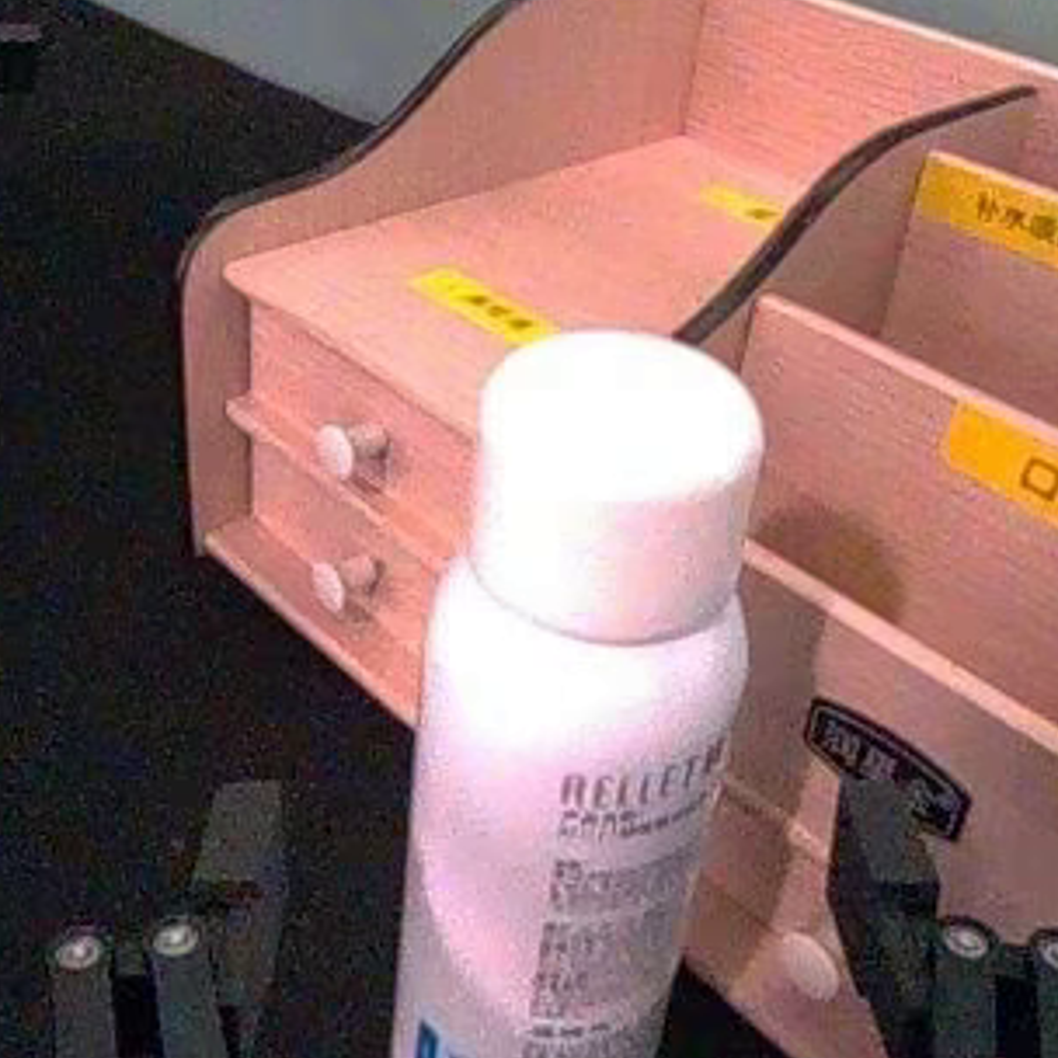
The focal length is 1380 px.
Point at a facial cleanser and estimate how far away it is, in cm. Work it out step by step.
Location: (569, 756)
Edges: (417, 716), (729, 750)
Span in pixels = √((729 − 417)² + (750 − 716)²) = 314 px
True span ≈ 4.1 cm
Distance = focal length × true span / span in pixels = 1380 × 4.1 / 314 = 18.0 cm
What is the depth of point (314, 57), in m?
0.670
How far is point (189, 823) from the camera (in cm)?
28.6
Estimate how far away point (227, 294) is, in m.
0.328
